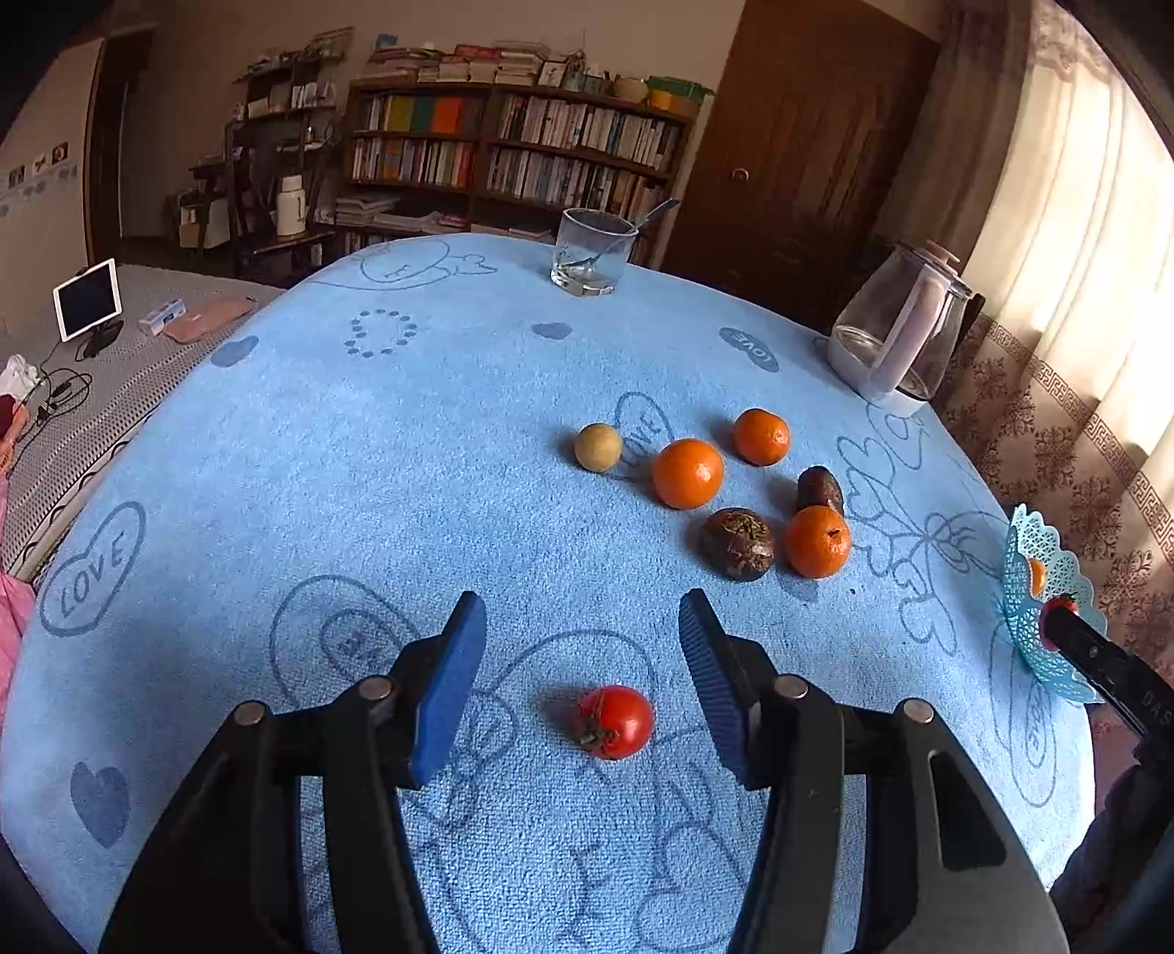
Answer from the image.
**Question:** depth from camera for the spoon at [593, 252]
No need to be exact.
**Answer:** 39 cm

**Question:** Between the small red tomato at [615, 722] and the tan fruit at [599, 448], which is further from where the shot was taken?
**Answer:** the tan fruit

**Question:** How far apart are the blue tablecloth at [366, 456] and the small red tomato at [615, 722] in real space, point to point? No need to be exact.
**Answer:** 17 cm

